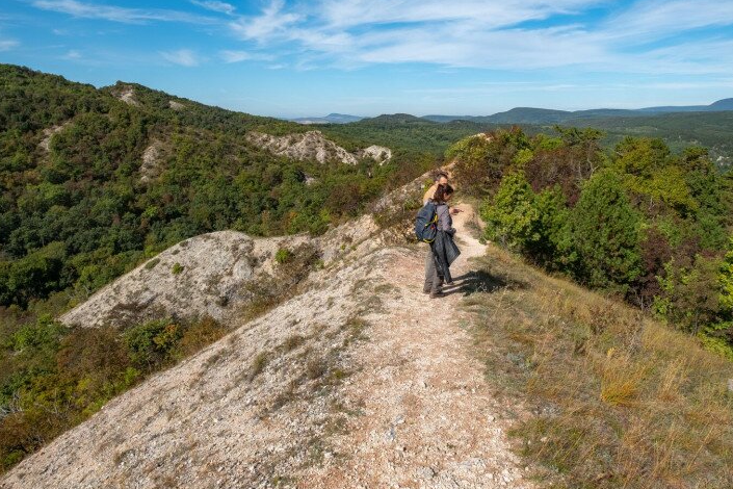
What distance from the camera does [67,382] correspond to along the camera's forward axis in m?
15.2

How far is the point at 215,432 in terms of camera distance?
6647 millimetres

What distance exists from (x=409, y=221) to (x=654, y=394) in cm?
1362

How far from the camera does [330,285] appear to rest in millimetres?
12121

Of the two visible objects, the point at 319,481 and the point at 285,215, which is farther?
the point at 285,215

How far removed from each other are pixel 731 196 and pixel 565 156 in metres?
28.2

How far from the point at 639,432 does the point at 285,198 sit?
71.1 m

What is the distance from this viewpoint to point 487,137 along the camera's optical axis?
2954 centimetres

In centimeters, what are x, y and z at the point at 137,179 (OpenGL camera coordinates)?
(-4287, 1282, -7797)

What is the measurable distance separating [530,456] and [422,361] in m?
2.35

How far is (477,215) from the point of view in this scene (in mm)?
20460

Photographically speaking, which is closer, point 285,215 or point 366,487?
point 366,487

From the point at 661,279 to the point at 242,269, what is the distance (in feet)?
81.8

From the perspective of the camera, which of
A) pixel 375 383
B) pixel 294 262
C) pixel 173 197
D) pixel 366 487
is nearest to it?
pixel 366 487

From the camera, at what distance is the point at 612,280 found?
1765cm

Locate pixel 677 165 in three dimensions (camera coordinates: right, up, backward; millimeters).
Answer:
(34630, 8764, -40755)

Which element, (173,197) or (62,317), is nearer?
(62,317)

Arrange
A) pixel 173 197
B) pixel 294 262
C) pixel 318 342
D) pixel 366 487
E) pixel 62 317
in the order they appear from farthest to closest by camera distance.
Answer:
pixel 173 197 > pixel 62 317 > pixel 294 262 > pixel 318 342 > pixel 366 487

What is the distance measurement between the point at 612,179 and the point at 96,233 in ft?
229

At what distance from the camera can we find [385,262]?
11810 millimetres

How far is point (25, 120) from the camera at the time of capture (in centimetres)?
8328

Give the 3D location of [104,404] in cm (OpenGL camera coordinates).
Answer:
(-649, -392, -1091)

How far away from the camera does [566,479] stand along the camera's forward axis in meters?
4.39
